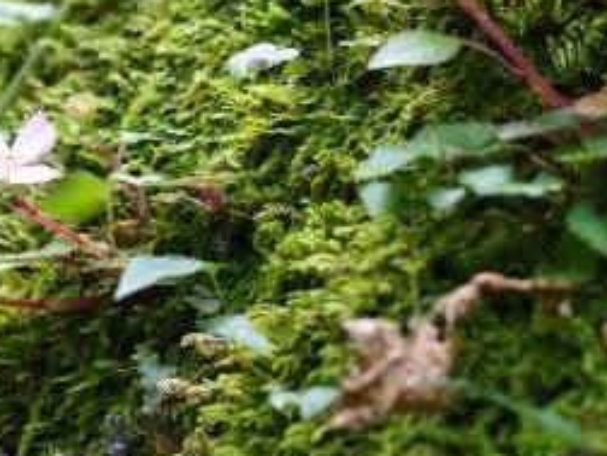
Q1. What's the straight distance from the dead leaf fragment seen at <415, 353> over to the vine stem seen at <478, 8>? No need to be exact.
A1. around 7 centimeters

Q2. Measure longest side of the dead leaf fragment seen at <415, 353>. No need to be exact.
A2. around 4 centimeters

